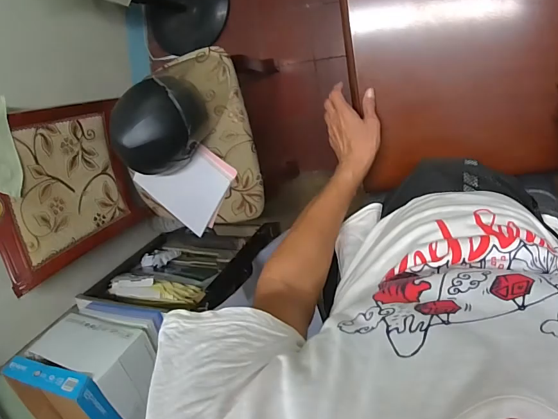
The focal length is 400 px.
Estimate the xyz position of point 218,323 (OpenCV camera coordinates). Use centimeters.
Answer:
(-5.7, 10.0, 33.7)

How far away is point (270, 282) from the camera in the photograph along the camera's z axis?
0.46 metres

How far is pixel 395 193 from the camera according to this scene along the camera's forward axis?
534mm

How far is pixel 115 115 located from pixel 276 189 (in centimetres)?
74.8

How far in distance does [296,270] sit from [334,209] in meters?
0.11

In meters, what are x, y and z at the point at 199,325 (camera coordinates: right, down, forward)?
(-0.074, 0.103, 0.336)

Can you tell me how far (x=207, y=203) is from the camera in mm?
1119

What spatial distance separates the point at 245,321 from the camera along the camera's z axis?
0.34 m

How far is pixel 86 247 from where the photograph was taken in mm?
1096

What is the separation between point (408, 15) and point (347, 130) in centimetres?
21.3

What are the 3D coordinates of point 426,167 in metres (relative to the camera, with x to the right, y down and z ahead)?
(0.206, -0.057, 0.523)

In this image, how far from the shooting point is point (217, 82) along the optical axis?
100.7 cm

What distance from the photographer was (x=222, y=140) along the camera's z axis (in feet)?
3.48

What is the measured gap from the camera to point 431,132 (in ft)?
1.96

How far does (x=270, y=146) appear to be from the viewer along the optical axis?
5.001 feet
